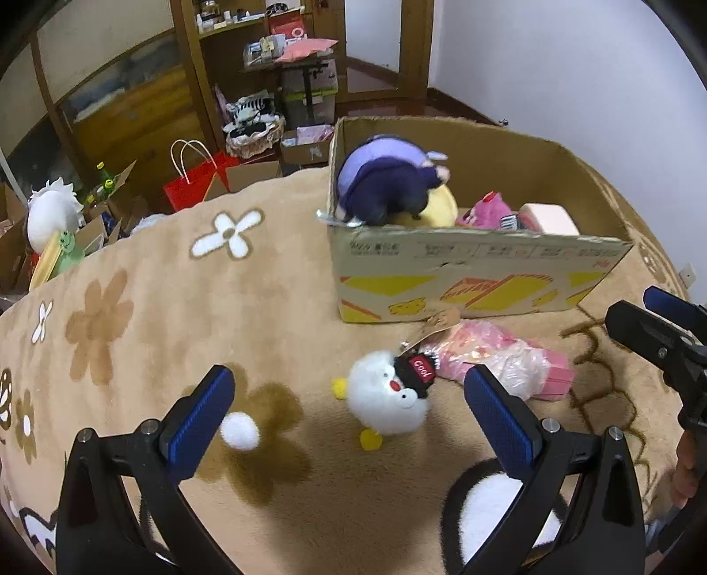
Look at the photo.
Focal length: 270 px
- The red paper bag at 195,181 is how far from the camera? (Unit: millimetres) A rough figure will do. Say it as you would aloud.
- six hundred twenty-two millimetres
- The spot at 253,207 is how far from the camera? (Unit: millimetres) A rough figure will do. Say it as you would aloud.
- three hundred eight millimetres
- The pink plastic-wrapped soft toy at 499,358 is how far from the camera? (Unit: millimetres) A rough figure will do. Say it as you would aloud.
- one hundred seventy-eight millimetres
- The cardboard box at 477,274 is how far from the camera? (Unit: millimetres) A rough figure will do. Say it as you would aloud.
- one hundred sixty-one millimetres
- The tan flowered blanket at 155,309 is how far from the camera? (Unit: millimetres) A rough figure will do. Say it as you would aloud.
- two hundred thirty-five millimetres
